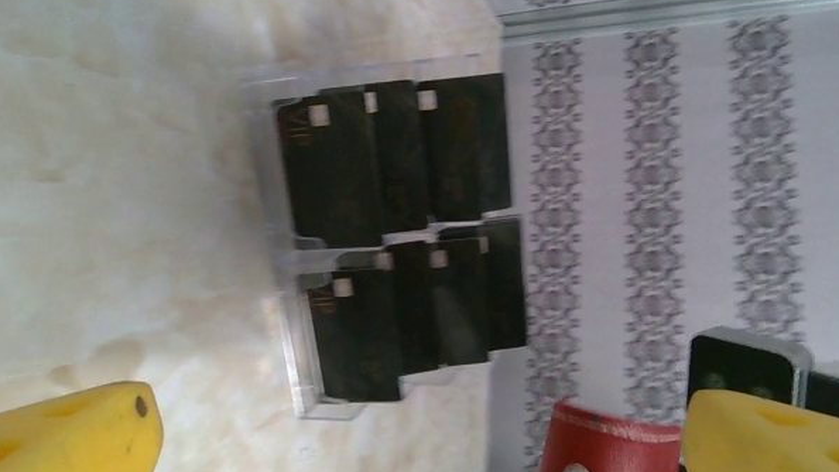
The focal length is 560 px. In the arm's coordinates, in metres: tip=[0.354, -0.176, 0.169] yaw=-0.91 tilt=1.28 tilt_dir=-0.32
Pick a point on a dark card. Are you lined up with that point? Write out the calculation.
Dark card: at (396, 115)
Spot straight below the gripper: left of the image
Error right in the image ~ 0.182 m
Error up in the image ~ 0.109 m
Image right, in the arm's axes = (cos(yaw), sin(yaw)) = (cos(-0.91), sin(-0.91)) = (0.614, -0.790)
Image up, in the arm's axes = (-sin(yaw), cos(yaw)) = (0.790, 0.614)
Move = error right * image right + error up * image up = 0.182 * (0.614, -0.790) + 0.109 * (0.790, 0.614) = (0.198, -0.077) m
Goal = tip + move = (0.354, -0.176) + (0.198, -0.077) = (0.552, -0.253) m
Distance to move = sqrt(0.198**2 + (-0.077)**2) = 0.212 m
Lined up (within 0.02 m)? 0.212 >= 0.02, so no
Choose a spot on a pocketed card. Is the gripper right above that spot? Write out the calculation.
Pocketed card: at (324, 129)
Spot straight below the gripper: left of the image
Error right in the image ~ 0.165 m
Error up in the image ~ 0.100 m
Image right, in the arm's axes = (cos(yaw), sin(yaw)) = (cos(-0.91), sin(-0.91)) = (0.614, -0.790)
Image up, in the arm's axes = (-sin(yaw), cos(yaw)) = (0.790, 0.614)
Move = error right * image right + error up * image up = 0.165 * (0.614, -0.790) + 0.100 * (0.790, 0.614) = (0.180, -0.069) m
Goal = tip + move = (0.354, -0.176) + (0.180, -0.069) = (0.534, -0.245) m
Distance to move = sqrt(0.180**2 + (-0.069)**2) = 0.193 m
Lined up (within 0.02 m)? 0.193 >= 0.02, so no
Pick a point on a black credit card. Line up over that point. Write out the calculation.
Black credit card: at (456, 259)
Spot straight below the gripper: left of the image
Error right in the image ~ 0.240 m
Error up in the image ~ 0.032 m
Image right, in the arm's axes = (cos(yaw), sin(yaw)) = (cos(-0.91), sin(-0.91)) = (0.614, -0.790)
Image up, in the arm's axes = (-sin(yaw), cos(yaw)) = (0.790, 0.614)
Move = error right * image right + error up * image up = 0.240 * (0.614, -0.790) + 0.032 * (0.790, 0.614) = (0.173, -0.170) m
Goal = tip + move = (0.354, -0.176) + (0.173, -0.170) = (0.527, -0.346) m
Distance to move = sqrt(0.173**2 + (-0.170)**2) = 0.243 m
Lined up before moving (within 0.02 m)? 0.243 >= 0.02, so no
